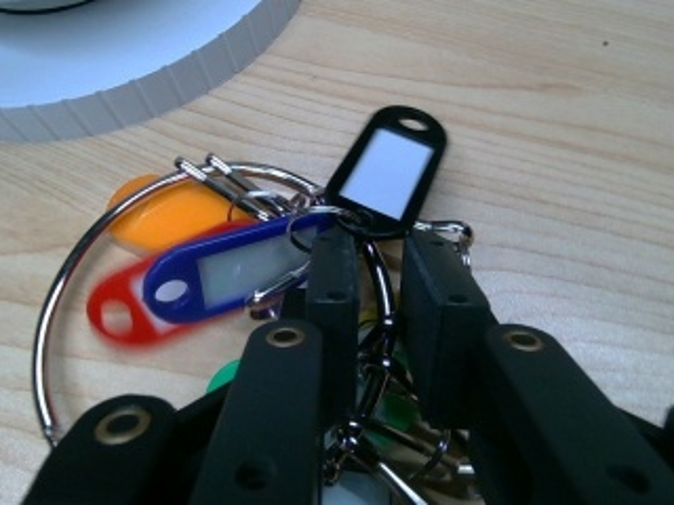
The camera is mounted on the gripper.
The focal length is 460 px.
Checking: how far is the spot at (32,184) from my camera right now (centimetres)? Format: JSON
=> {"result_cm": 13.8}
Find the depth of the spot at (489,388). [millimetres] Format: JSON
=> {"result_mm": 66}
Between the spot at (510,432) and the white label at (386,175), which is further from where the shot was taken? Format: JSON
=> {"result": "white label at (386,175)"}
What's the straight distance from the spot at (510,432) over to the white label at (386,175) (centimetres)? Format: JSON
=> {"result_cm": 7.5}
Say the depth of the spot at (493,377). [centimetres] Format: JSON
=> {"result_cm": 6.4}
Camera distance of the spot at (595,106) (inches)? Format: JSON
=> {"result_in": 5.4}
